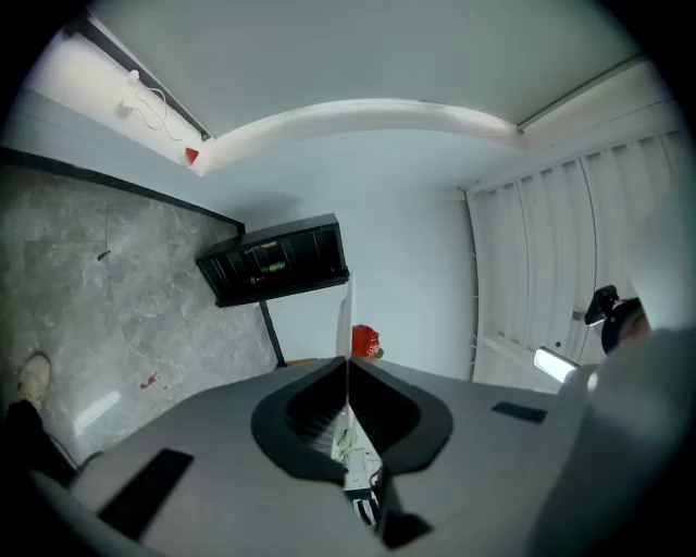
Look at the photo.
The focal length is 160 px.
Taking depth into account, the spot at (446, 135) and the spot at (207, 353) are 209.7 cm apart.
The spot at (446, 135) is at a depth of 69.2 cm.
The spot at (226, 305) appears at a camera distance of 111.4 cm.
Comparing the spot at (207, 353) and the spot at (389, 244), the smaller distance from the camera belongs to the spot at (207, 353).
The spot at (468, 319) sits 186.9 cm from the camera.
Comparing how far the spot at (320, 225) and the spot at (257, 276) are from the camera, the nearer is the spot at (320, 225).
Taking depth into account, the spot at (320, 225) and the spot at (389, 244) are 99.4 cm apart.
